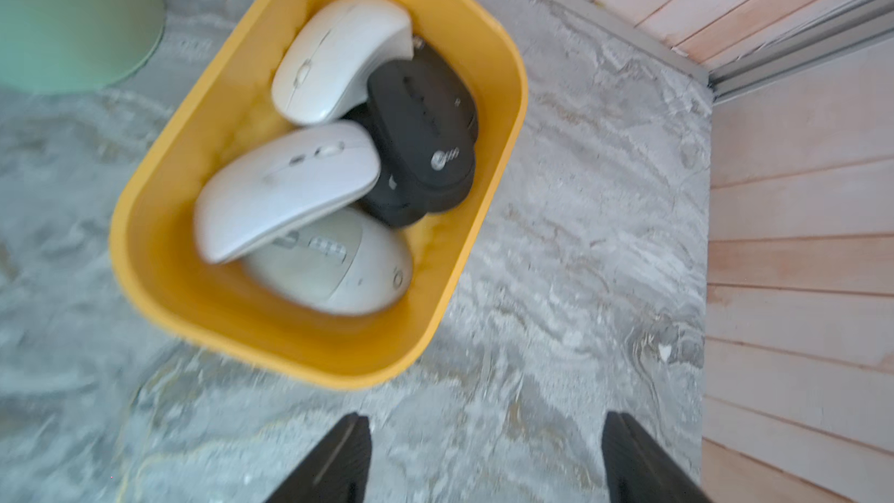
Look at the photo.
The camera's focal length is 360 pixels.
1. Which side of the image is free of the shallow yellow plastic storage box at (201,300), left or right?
Right.
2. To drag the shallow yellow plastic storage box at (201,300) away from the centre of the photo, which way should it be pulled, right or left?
Left.
